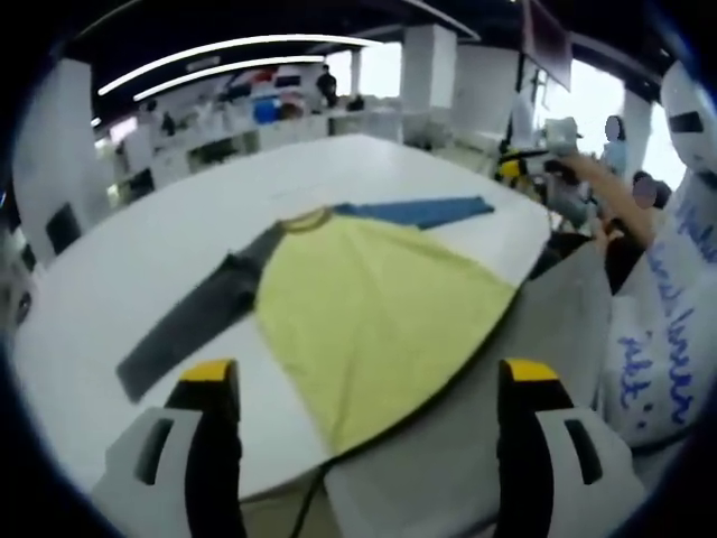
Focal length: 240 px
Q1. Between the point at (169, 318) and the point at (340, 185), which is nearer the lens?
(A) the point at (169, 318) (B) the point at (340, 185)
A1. A

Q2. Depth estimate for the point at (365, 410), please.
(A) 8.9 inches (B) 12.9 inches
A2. A

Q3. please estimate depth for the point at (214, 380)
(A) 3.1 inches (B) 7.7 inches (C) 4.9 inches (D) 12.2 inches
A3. A

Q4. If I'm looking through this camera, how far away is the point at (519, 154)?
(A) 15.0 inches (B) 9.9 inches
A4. A

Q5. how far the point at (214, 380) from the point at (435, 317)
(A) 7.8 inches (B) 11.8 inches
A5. B

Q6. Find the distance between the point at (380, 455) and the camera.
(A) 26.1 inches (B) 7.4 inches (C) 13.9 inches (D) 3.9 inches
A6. B

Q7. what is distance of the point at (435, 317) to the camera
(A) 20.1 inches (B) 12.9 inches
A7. B

